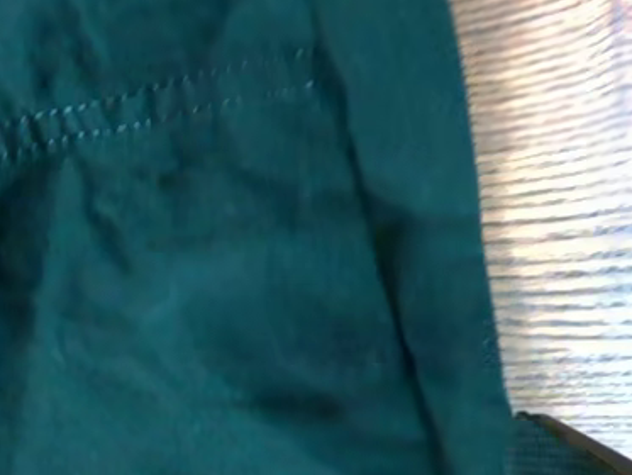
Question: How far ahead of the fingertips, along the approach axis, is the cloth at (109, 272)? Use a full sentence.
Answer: Only counting the approach direction, the cloth at (109, 272) is forward of the fingertip plane by 6.9 centimetres.

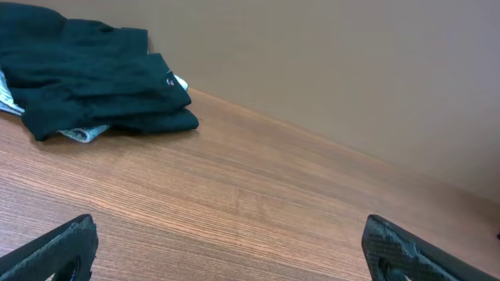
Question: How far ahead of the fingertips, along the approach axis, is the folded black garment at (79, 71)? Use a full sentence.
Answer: Only counting the approach direction, the folded black garment at (79, 71) is forward of the fingertip plane by 26.4 centimetres.

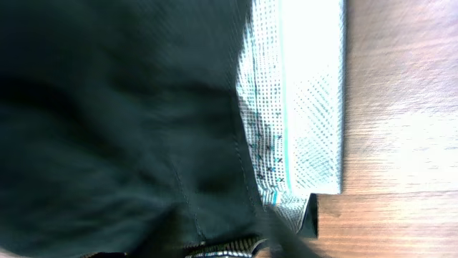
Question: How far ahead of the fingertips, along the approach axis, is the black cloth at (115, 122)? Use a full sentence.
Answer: Only counting the approach direction, the black cloth at (115, 122) is forward of the fingertip plane by 6.2 centimetres.

